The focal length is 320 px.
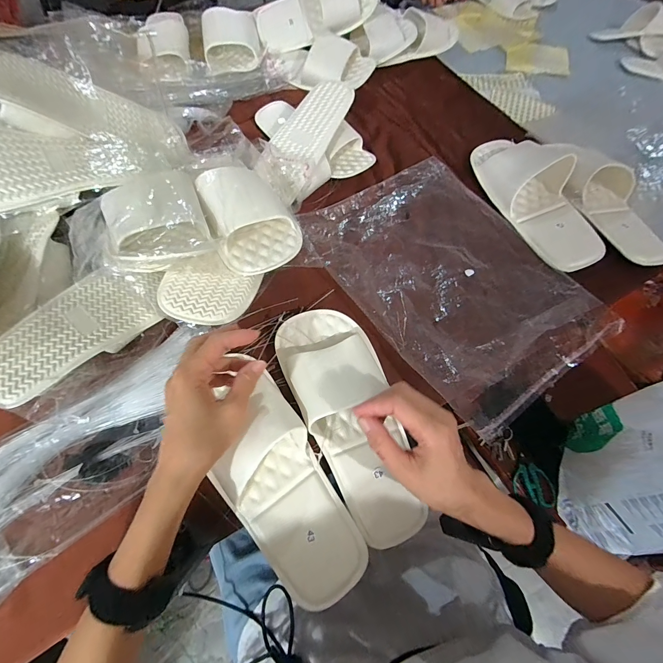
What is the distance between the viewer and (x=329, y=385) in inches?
13.10

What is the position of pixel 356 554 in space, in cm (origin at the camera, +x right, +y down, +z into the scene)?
(2.4, 22.0, 31.5)

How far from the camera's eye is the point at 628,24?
1.051m

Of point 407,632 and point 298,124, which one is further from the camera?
point 298,124

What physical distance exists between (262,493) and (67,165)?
0.455 m

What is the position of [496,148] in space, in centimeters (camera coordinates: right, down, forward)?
(28.8, -32.0, 57.9)

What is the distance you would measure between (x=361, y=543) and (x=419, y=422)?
158mm

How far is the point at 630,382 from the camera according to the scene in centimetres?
79.0

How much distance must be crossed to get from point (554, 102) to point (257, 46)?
0.749 meters

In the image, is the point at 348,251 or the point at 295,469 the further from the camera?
the point at 348,251

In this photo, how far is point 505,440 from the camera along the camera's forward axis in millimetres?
701

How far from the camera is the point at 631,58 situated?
99.2 cm

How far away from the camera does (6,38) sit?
1.372 feet

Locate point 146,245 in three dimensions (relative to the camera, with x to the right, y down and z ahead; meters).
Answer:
(-0.212, -0.098, 0.370)

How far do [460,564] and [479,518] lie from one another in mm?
233

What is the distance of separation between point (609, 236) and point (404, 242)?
0.309 meters

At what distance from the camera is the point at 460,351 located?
0.408 m

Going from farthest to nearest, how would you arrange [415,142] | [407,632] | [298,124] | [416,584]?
1. [415,142]
2. [298,124]
3. [416,584]
4. [407,632]

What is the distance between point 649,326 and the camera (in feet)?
2.789

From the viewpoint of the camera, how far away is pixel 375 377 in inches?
13.93

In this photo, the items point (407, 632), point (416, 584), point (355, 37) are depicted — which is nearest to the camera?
point (407, 632)

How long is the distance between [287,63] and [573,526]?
1.075 metres

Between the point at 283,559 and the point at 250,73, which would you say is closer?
the point at 283,559
